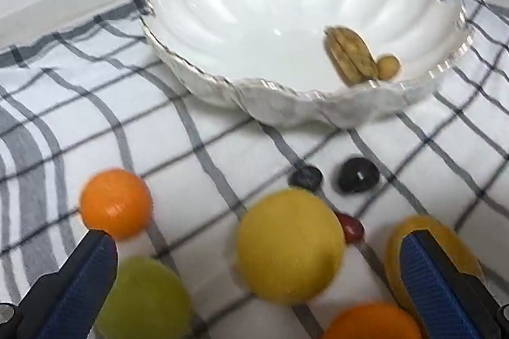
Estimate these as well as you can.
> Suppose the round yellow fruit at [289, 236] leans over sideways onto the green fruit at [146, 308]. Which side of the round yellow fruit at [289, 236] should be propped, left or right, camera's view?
left
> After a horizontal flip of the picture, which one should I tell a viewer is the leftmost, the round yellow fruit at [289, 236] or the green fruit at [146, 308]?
the round yellow fruit
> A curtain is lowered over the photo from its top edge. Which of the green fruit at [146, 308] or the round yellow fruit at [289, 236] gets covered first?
the round yellow fruit
